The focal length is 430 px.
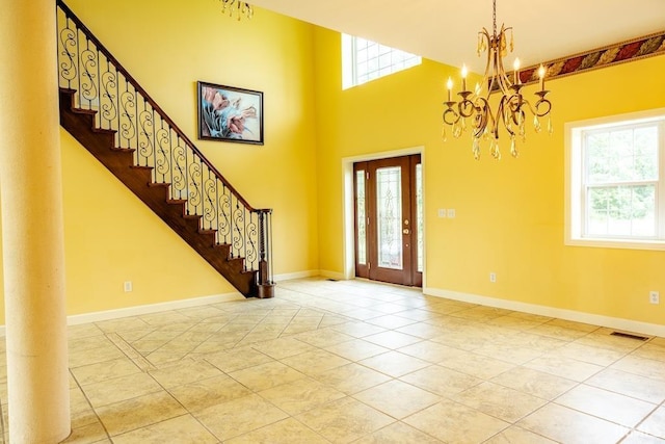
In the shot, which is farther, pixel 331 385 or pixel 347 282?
pixel 347 282

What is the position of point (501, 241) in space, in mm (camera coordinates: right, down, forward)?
(2238, 262, 5656)

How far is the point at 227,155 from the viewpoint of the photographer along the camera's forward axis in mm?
7105

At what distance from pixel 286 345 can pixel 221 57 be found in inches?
193

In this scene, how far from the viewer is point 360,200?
26.2 feet

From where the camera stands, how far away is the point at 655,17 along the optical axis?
3848 millimetres

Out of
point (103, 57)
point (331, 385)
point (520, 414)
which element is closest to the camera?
point (520, 414)

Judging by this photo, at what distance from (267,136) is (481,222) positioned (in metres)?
3.98

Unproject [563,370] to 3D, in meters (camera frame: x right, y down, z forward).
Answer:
(1.93, 1.24, 3.56)

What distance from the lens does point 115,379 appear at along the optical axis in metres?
3.56

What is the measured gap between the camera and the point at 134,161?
598 centimetres

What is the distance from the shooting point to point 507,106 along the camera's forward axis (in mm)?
3119

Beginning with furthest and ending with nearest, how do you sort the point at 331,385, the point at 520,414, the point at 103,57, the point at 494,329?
1. the point at 103,57
2. the point at 494,329
3. the point at 331,385
4. the point at 520,414

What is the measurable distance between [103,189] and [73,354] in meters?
2.20

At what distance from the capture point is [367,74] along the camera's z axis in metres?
7.71

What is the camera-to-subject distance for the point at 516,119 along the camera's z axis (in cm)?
311

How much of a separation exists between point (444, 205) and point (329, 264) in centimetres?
286

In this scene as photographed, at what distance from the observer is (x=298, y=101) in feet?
26.7

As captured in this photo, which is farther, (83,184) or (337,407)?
(83,184)

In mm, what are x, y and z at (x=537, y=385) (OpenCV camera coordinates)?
(1580, 1256, 3285)

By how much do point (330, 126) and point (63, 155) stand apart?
14.7ft

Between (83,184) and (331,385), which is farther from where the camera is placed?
(83,184)

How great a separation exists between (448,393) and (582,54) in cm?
401
